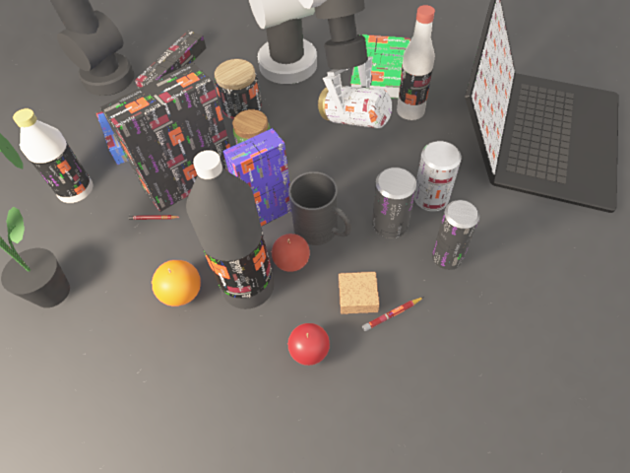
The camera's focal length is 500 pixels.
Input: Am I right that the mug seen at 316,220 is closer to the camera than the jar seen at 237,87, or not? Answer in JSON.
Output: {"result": true}
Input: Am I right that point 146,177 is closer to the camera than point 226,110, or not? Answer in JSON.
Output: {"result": true}
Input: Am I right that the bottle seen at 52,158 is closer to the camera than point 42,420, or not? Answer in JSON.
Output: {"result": false}
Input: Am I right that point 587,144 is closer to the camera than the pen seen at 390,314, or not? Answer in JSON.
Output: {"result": false}
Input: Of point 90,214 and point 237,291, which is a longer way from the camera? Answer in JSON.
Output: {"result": "point 90,214"}
